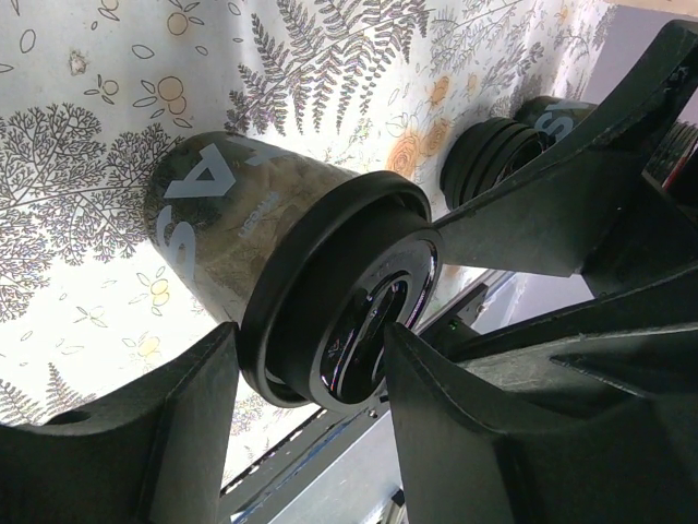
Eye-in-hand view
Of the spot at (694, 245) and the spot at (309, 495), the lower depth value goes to the spot at (694, 245).
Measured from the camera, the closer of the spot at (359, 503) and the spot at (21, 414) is the spot at (21, 414).
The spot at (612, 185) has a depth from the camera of 0.182 m.
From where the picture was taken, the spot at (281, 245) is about 0.133 m away.
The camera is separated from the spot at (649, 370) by 0.140 m.
